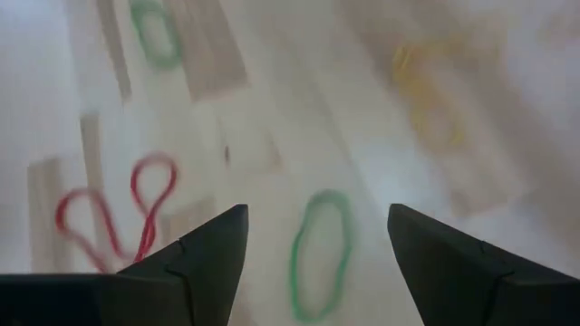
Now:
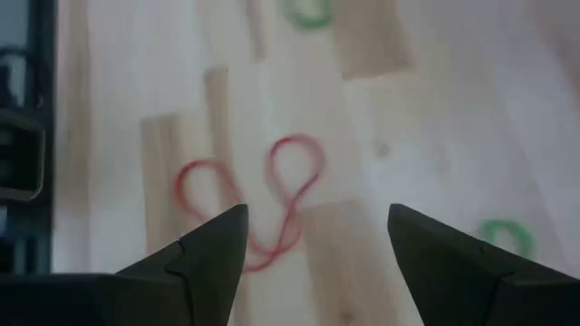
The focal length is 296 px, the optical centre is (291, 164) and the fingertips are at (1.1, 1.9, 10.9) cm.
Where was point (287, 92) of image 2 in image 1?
[148, 120]
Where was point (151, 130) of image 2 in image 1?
[37, 175]
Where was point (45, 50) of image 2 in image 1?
out of view
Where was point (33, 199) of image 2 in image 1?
out of view
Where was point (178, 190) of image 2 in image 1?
[59, 220]
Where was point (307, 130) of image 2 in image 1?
[164, 148]
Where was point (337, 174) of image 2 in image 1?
[189, 181]
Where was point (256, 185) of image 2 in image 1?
[123, 203]
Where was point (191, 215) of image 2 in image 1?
[71, 240]
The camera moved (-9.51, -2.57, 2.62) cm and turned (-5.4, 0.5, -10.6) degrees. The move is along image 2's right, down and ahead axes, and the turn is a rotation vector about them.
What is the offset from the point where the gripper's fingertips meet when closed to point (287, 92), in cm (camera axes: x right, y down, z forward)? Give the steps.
Match in image 1: (148, 120)
Lens distortion: small
With the camera's turn undone = (148, 120) rotated by (5.4, -0.5, 10.6) degrees = (155, 64)
Disparity in x = 155 − 287 = -132 px
Pixels from centre = 155 − 291 = -136 px
Depth = (focal length × move right − pixels from centre × move ahead) / disparity = (296 × (-9.51) − (-136) × 2.62) / (-132) = (-2814.96 − (-356.32)) / (-132) = -2458.64 / (-132) = 18.6 cm
Right of the camera = (x − centre x) × depth / focal length = (287 − 291) × 18.6 / 296 = -0.3 cm
Down from the camera = (y − centre y) × depth / focal length = (92 − 164) × 18.6 / 296 = -4.5 cm
Offset = (right, down, depth) − fingertips = (-0.3, -4.5, 18.6) − (1.1, 1.9, 10.9) = (-1.4, -6.4, 7.7) cm
If I closed now, would that point be between the fingertips? no
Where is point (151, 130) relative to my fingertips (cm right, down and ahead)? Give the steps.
Match in image 1: (37, 175)
Lens distortion: small
With the camera's turn undone = (37, 175) rotated by (5.4, -0.5, 10.6) degrees = (35, 99)
Disparity in x = 35 − 151 = -116 px
Pixels from centre = 35 − 291 = -256 px
Depth = (focal length × move right − pixels from centre × move ahead) / disparity = (296 × (-9.51) − (-256) × 2.62) / (-116) = (-2814.96 − (-670.72)) / (-116) = -2144.24 / (-116) = 18.5 cm
Right of the camera = (x − centre x) × depth / focal length = (151 − 291) × 18.5 / 296 = -8.8 cm
Down from the camera = (y − centre y) × depth / focal length = (130 − 164) × 18.5 / 296 = -2.1 cm
Offset = (right, down, depth) − fingertips = (-8.8, -2.1, 18.5) − (1.1, 1.9, 10.9) = (-9.9, -4.0, 7.6) cm
If I closed now, would that point be between the fingertips? no
